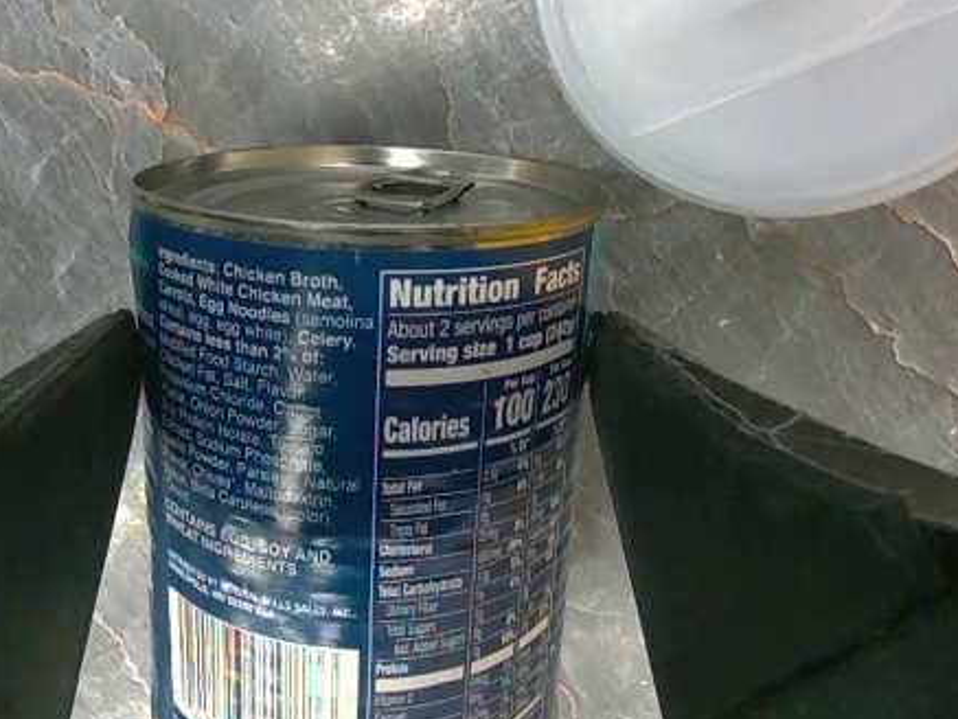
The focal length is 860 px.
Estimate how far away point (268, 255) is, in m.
0.116
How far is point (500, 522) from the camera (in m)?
0.127
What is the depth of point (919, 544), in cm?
6.0
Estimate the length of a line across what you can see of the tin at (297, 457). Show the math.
Physical span ≈ 6.9 cm
Edges: (145, 457), (573, 457)
Span in the image = 573 - 145 = 428 px
